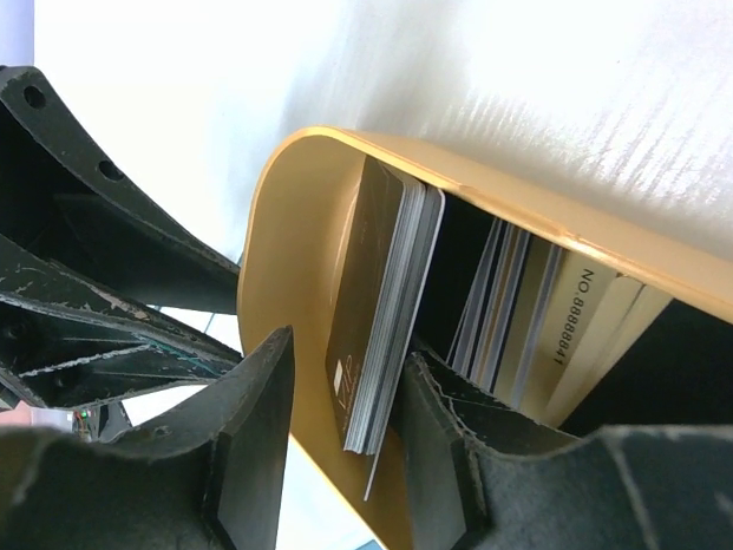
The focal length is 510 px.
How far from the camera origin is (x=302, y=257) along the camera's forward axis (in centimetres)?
19.7

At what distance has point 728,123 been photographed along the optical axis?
0.364 ft

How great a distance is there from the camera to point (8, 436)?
3.3 centimetres

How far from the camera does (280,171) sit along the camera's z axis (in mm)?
174

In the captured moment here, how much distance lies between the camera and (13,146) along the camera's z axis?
6.70 inches

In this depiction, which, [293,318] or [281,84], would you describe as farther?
[281,84]

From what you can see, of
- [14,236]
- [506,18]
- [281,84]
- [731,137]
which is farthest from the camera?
[281,84]

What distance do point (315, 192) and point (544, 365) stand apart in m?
0.100

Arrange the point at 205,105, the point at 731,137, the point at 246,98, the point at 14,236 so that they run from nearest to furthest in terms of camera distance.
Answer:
the point at 731,137
the point at 14,236
the point at 246,98
the point at 205,105

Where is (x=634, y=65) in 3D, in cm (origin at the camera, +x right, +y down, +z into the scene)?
(6.4, -5.0, 12.3)

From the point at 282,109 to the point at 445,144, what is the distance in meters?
0.098

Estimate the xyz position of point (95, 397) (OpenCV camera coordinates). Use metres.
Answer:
(-0.103, 0.046, 0.188)

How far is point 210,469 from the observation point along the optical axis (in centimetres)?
5.9

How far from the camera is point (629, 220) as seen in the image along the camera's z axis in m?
0.127

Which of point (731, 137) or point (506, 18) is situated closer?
point (731, 137)

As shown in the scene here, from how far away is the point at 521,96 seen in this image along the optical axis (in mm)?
145

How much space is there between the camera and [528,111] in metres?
0.144

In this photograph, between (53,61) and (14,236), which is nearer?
(14,236)

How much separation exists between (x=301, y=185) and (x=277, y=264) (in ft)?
0.106

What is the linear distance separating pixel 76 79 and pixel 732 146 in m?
0.539

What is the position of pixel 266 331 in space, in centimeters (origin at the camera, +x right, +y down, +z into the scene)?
(-3.9, 2.2, 19.6)

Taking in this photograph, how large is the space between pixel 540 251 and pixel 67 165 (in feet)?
0.508

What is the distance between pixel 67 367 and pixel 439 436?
16.5cm
